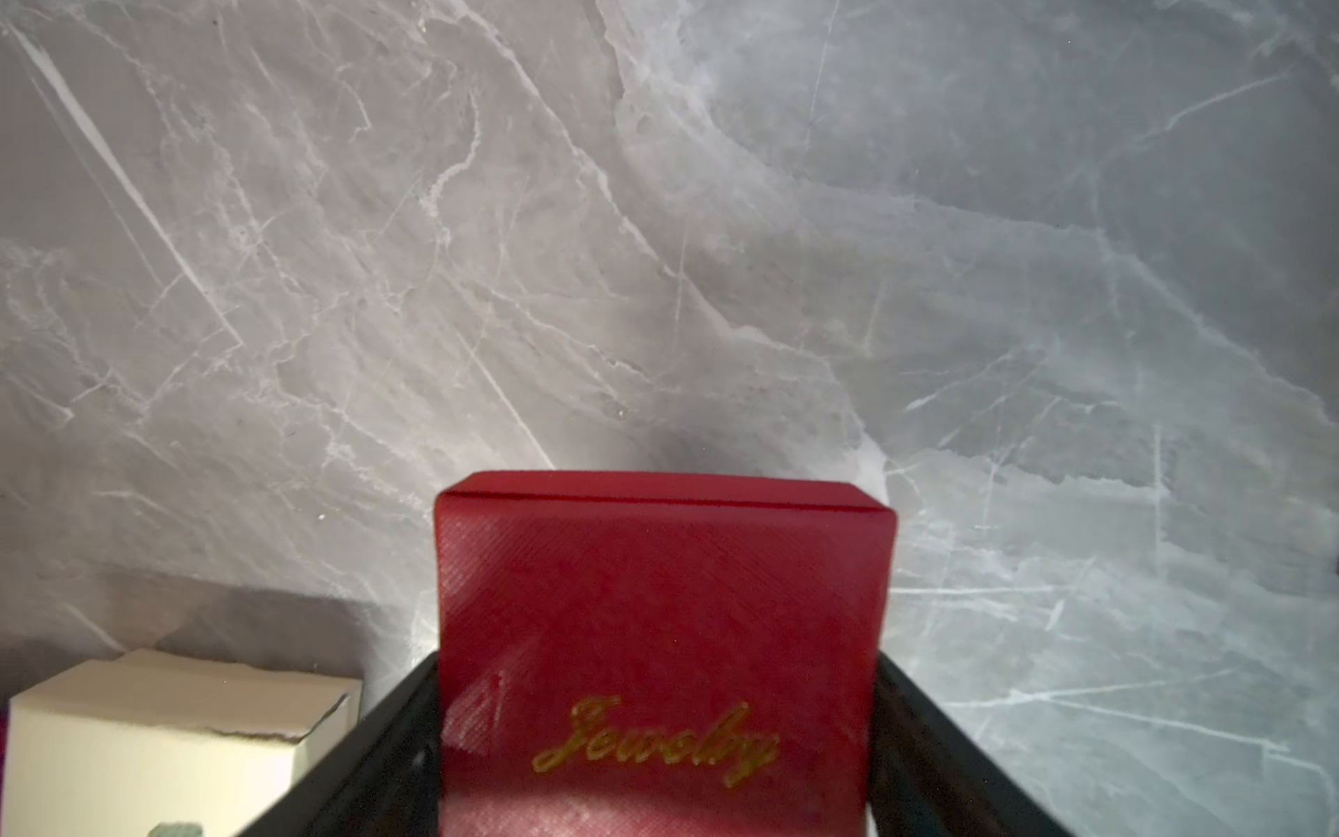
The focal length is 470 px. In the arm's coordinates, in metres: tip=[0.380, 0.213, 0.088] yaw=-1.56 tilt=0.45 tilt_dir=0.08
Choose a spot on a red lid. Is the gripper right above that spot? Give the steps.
Red lid: at (663, 579)
Where the gripper would land: (658, 676)
Gap right in the picture ~ 0.001 m
Gap up in the picture ~ 0.023 m
Picture right, in the arm's axes = (cos(yaw), sin(yaw)) = (cos(-1.56), sin(-1.56)) = (0.011, -1.000)
Picture up, in the arm's axes = (-sin(yaw), cos(yaw)) = (1.000, 0.011)
Move = gap right * picture right + gap up * picture up = 0.001 * (0.011, -1.000) + 0.023 * (1.000, 0.011) = (0.023, -0.001) m
Goal = tip + move = (0.380, 0.213) + (0.023, -0.001) = (0.403, 0.212) m
Length of the move = sqrt(0.023**2 + (-0.001)**2) = 0.023 m
Lined up (within 0.02 m)? 0.023 >= 0.02, so no
